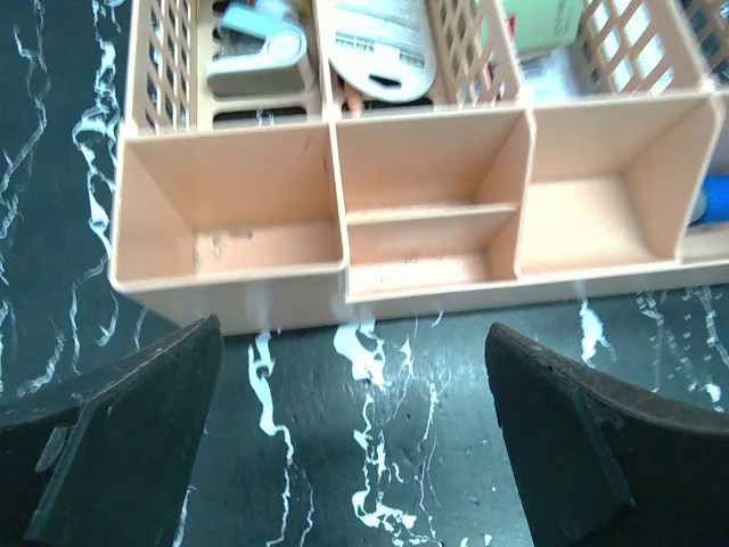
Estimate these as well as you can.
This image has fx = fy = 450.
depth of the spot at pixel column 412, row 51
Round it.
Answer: 28 cm
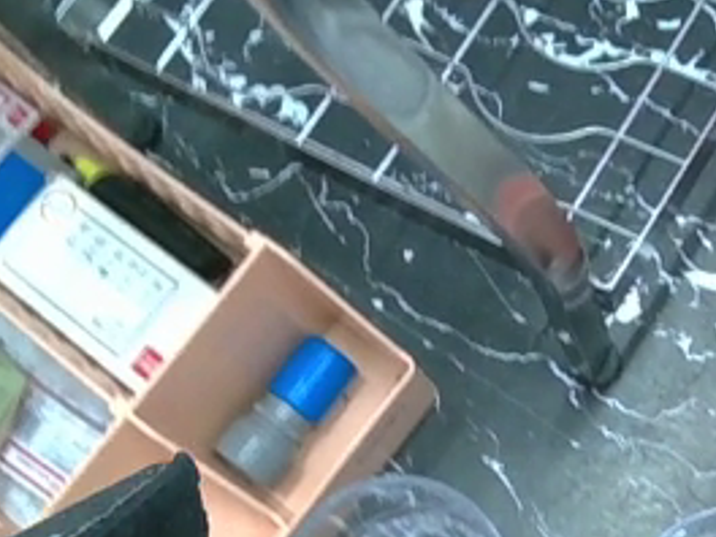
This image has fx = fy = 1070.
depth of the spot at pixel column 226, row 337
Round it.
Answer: 43 cm
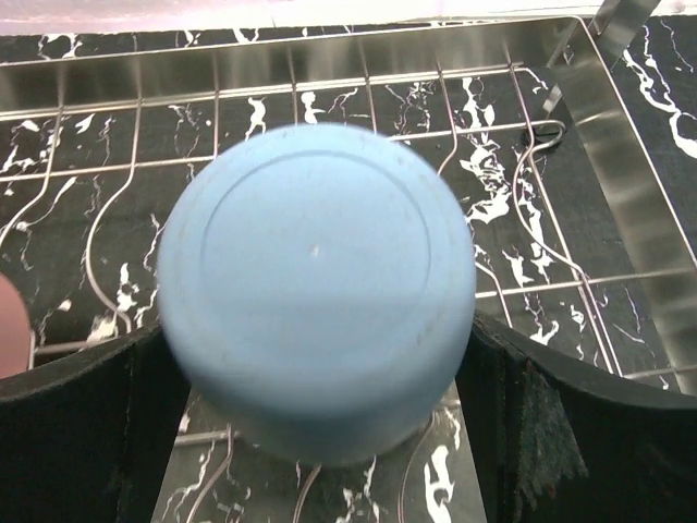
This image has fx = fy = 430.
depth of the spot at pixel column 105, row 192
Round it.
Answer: 25 cm
